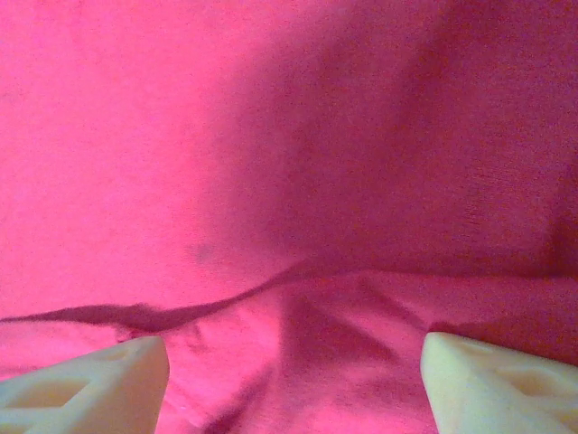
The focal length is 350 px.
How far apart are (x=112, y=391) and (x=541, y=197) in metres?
0.097

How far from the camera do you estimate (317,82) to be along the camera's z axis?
10.3cm

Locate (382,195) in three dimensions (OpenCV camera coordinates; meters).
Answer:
(0.024, -0.006, 0.094)

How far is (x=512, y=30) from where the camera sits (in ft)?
0.263

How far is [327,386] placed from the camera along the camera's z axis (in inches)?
3.80

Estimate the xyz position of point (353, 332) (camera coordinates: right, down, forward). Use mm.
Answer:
(17, 31, 95)

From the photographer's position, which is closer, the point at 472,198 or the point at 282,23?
the point at 472,198

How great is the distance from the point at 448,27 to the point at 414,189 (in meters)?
0.041

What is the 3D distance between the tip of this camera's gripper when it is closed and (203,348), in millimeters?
37

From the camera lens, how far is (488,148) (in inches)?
3.19

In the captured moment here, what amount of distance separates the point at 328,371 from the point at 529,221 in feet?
0.204

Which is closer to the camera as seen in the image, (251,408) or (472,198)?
(472,198)

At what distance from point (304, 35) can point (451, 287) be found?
0.080m

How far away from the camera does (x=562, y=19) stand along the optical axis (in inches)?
2.96

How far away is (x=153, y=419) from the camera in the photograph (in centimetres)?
8.5

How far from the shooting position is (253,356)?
10.7 cm

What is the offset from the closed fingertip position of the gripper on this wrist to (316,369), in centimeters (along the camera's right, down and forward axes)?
(0.6, 0.7, 0.4)

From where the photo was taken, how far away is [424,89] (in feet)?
0.298

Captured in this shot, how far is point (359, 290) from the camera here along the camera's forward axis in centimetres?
9.4

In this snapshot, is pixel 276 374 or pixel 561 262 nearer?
pixel 561 262

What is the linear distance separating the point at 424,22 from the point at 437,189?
0.042 meters

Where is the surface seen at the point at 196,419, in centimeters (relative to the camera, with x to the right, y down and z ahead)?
(-3.4, 7.1, 12.3)

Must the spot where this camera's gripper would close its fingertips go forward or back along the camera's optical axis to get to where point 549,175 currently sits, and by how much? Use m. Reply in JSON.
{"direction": "back", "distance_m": 0.018}

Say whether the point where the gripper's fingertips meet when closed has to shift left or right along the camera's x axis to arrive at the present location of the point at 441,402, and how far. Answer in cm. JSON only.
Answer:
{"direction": "right", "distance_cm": 3.5}

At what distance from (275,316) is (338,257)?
0.082 feet
